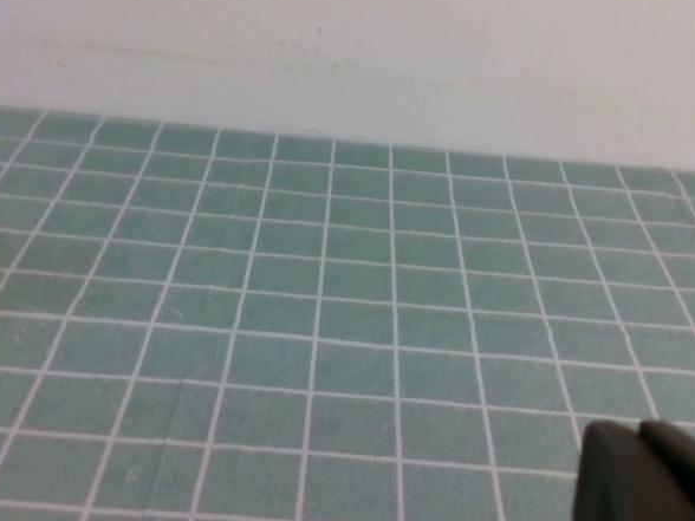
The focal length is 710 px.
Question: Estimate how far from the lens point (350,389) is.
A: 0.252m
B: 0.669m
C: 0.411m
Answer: C

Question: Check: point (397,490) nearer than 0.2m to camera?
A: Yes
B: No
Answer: B

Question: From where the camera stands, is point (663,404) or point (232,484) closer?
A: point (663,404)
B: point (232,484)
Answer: B

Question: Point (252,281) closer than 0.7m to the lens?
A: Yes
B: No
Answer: A

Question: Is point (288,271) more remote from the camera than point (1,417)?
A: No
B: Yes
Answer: B

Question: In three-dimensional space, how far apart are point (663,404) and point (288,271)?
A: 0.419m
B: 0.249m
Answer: B

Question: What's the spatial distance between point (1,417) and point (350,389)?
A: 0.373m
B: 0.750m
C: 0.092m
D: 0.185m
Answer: D

